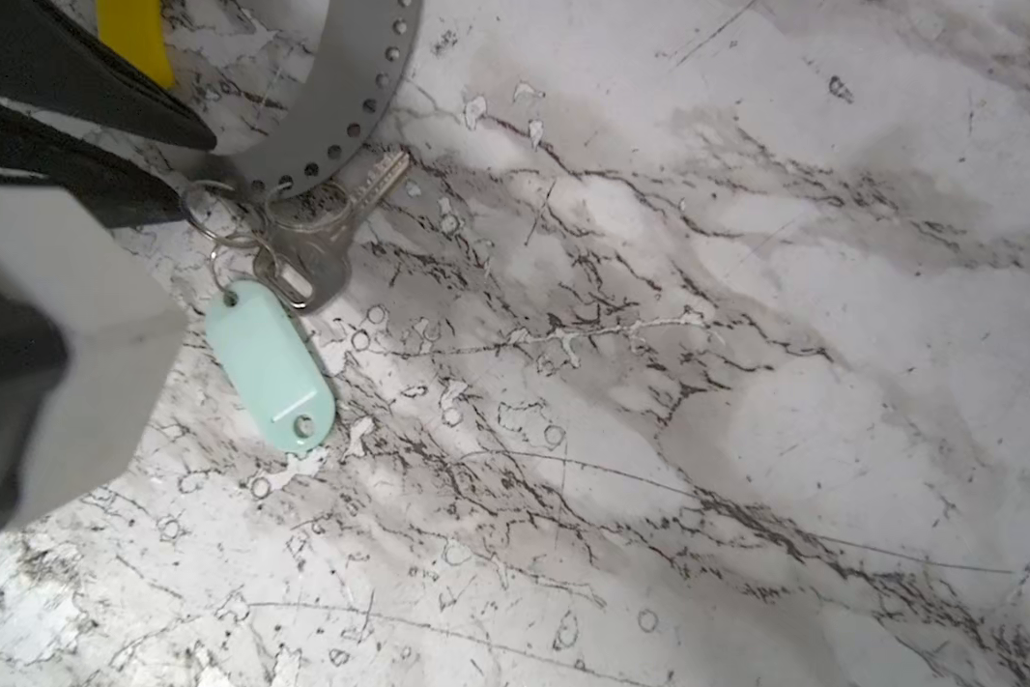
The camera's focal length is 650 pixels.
Q1. Is the pale mint-green key at (256, 343) too broad to fit between fingers with a 1 cm opening? True or false?
A1. true

Q2. Identify the direction, left or right, in which the small metal key at (308, 250) must move to be horizontally centred in the picture.
A2. right

